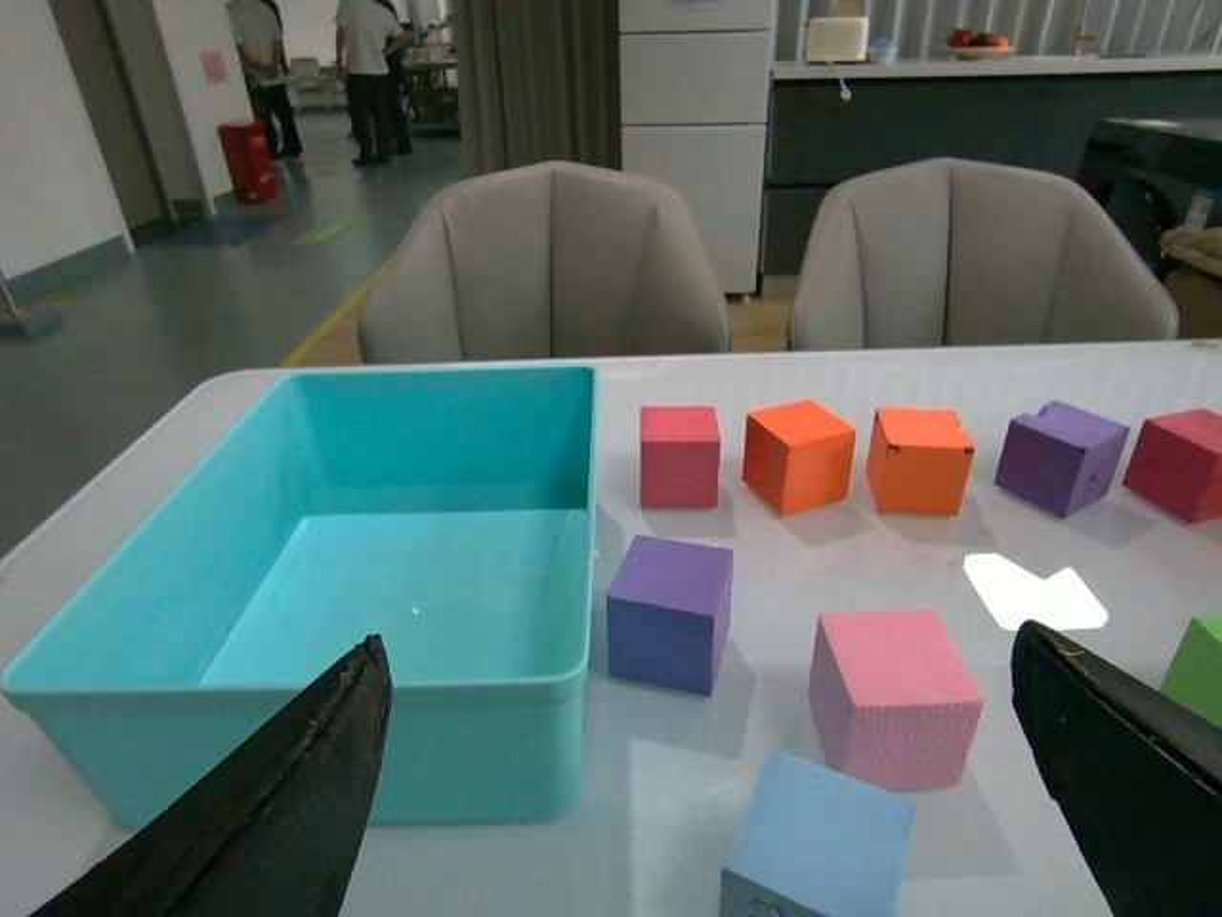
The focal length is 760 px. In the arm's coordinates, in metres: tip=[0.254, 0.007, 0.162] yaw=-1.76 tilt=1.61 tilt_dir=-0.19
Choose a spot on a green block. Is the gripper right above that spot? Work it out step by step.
Green block: pixel (1194, 677)
Going straight down, the gripper lands: below the image
Error right in the image ≈ 0.292 m
Error up in the image ≈ 0.210 m
Image right, in the arm's axes = (cos(yaw), sin(yaw)) = (cos(-1.76), sin(-1.76)) = (-0.188, -0.982)
Image up, in the arm's axes = (-sin(yaw), cos(yaw)) = (0.982, -0.188)
Move = error right · image right + error up · image up = 0.292 · (-0.188, -0.982) + 0.210 · (0.982, -0.188) = (0.151, -0.326) m
Target = tip + move = (0.254, 0.007) + (0.151, -0.326) = (0.405, -0.319) m
Distance to move = √(0.151² + (-0.326)²) = 0.359 m
Lined up (within 0.02 m)? 0.359 ≥ 0.02, so no
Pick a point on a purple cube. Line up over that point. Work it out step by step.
Purple cube: pixel (669, 597)
Going straight down, the gripper lands: below the image
Error right in the image ≈ 0.027 m
Error up in the image ≈ 0.244 m
Image right, in the arm's axes = (cos(yaw), sin(yaw)) = (cos(-1.76), sin(-1.76)) = (-0.188, -0.982)
Image up, in the arm's axes = (-sin(yaw), cos(yaw)) = (0.982, -0.188)
Move = error right · image right + error up · image up = 0.027 · (-0.188, -0.982) + 0.244 · (0.982, -0.188) = (0.235, -0.072) m
Target = tip + move = (0.254, 0.007) + (0.235, -0.072) = (0.489, -0.065) m
Distance to move = √(0.235² + (-0.072)²) = 0.246 m
Lined up before moving (within 0.02 m)? 0.246 ≥ 0.02, so no
